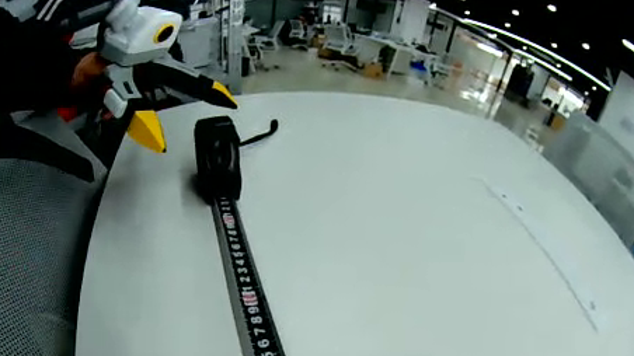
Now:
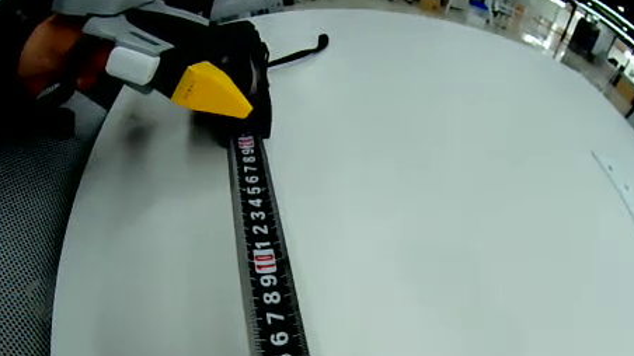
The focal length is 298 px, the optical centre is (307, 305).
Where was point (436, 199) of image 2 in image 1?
[347, 232]
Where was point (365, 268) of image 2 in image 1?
[301, 273]
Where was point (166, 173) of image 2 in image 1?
[167, 219]
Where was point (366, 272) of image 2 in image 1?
[302, 275]
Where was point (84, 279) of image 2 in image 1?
[108, 285]
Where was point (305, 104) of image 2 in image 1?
[261, 176]
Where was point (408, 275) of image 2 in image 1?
[328, 275]
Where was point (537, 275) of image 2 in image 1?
[423, 271]
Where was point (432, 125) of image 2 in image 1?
[347, 186]
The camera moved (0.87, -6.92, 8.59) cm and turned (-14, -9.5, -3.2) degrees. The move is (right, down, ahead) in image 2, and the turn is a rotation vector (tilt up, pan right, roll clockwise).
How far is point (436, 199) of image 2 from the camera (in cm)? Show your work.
Same point in image 1: (347, 232)
Lens distortion: too large to triangulate
Depth ≈ 16.9 cm
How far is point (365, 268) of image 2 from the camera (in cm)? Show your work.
Same point in image 1: (301, 273)
Lens distortion: small
Corrected for the turn = (301, 273) rotated by (14, 9.5, 3.2) degrees = (356, 196)
Shift in y = 196 − 268 = -72 px
Pixels from centre = 196 − 305 = -109 px
Depth = (focal length × move down − pixels from centre × move ahead) / shift = (298 × (-6.92) − (-109) × 8.59) / (-72) = (-2062.16 − (-936.31)) / (-72) = -1125.85 / (-72) = 15.6 cm
